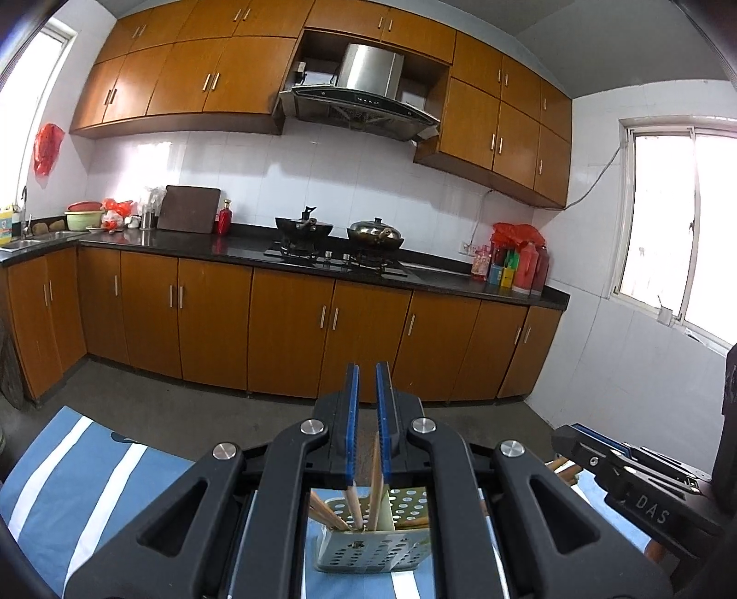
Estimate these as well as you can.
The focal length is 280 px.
farther from viewpoint pixel (260, 222) vs pixel (512, 226) ... Pixel (512, 226).
pixel (135, 334) z-depth ... 4 feet.
lens-to-pixel (157, 328) distance ... 4 feet.
shallower of pixel (435, 264) and pixel (184, 107) ... Pixel (184, 107).
